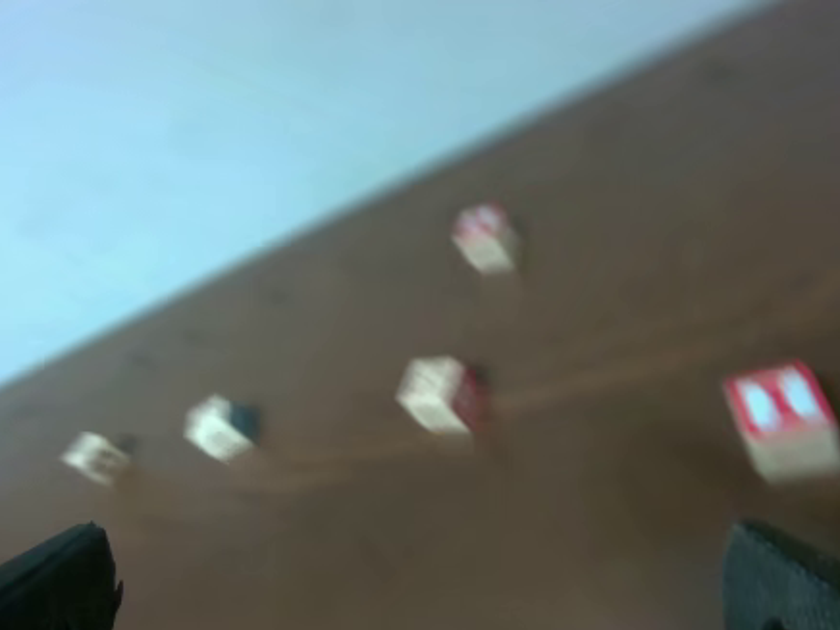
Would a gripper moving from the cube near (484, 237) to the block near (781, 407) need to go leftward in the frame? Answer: No.
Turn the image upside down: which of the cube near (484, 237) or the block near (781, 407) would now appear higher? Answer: The block.
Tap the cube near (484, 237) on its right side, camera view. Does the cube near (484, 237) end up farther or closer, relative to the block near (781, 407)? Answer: Farther.
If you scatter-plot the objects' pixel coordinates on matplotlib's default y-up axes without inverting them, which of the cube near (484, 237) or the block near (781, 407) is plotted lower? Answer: The cube.
